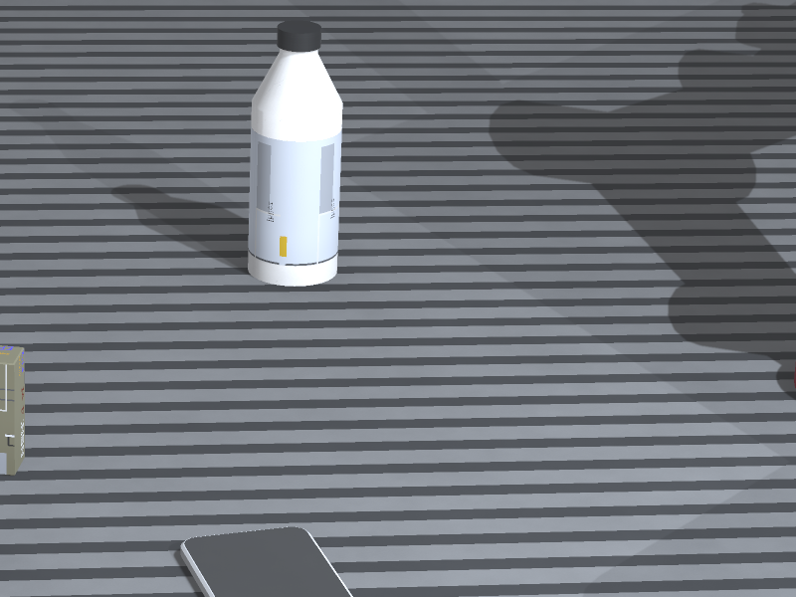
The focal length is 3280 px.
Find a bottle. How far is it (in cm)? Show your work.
Location: (295, 164)
Edge pixels: (292, 286), (299, 20)
Size in the image = sqrt((299 - 292)^2 + (286 - 20)^2) = 266 px
Real size: about 18.3 cm
Depth = focal length * real size / size in the image = 3280 * 18.3 / 266 = 225.7 cm
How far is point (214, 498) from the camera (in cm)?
193.7
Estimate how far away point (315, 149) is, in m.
2.221
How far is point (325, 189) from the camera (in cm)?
223.7
